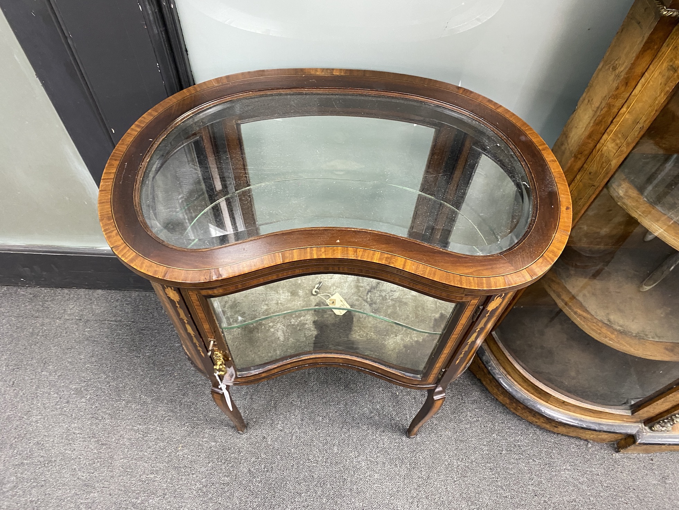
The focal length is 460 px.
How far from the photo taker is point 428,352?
706 millimetres

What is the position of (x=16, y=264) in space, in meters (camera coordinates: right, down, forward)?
(-0.78, 0.02, 1.11)

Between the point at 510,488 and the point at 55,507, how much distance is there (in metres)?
0.87

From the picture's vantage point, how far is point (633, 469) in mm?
950

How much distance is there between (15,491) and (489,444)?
3.06 ft

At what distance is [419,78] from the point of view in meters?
0.74

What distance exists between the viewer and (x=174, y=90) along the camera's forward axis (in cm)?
77

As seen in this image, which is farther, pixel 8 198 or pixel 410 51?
pixel 8 198

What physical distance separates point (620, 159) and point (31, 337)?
1230 millimetres

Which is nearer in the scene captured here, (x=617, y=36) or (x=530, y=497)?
(x=617, y=36)

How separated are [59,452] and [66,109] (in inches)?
26.0

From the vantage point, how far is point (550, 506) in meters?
0.89

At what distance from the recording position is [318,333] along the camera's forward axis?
2.39ft

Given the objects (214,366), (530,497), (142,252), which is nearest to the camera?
(142,252)

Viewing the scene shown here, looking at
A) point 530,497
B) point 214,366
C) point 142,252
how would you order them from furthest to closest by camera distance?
point 530,497 > point 214,366 > point 142,252

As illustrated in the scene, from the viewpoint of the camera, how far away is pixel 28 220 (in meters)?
1.04

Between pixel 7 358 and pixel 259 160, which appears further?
pixel 7 358

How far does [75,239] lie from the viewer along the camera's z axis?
1093 mm

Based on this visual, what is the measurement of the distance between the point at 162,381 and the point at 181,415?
9 centimetres

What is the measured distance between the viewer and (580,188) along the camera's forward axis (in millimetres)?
702

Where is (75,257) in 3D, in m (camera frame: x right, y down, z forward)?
(-0.63, 0.01, 1.09)

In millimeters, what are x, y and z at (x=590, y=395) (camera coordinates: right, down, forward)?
(508, 283, 924)

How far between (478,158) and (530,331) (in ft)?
1.38
